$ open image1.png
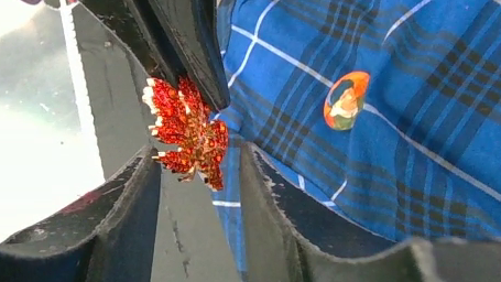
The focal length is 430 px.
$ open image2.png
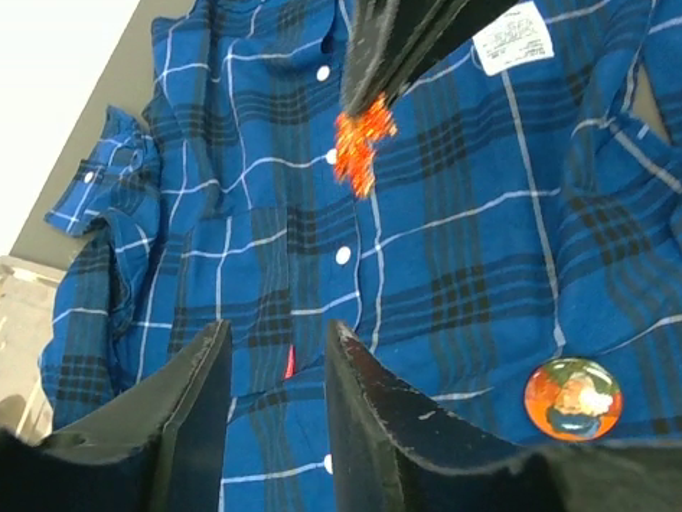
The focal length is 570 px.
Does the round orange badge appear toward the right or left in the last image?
Right.

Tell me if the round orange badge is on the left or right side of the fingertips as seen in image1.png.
Right.

